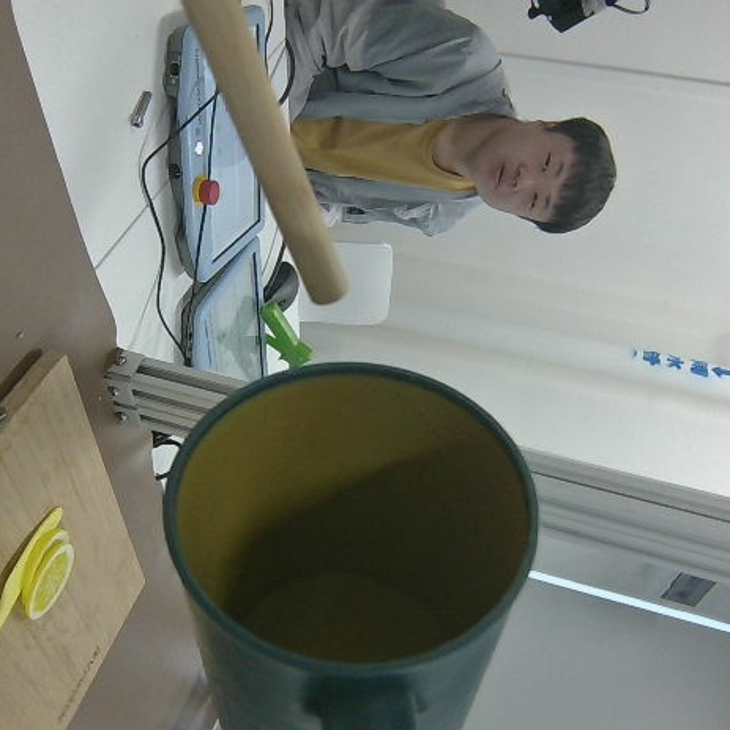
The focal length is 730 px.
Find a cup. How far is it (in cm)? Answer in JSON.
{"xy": [350, 505], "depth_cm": 20.1}
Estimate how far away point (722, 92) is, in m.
2.116
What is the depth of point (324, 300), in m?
0.167
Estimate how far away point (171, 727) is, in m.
0.989
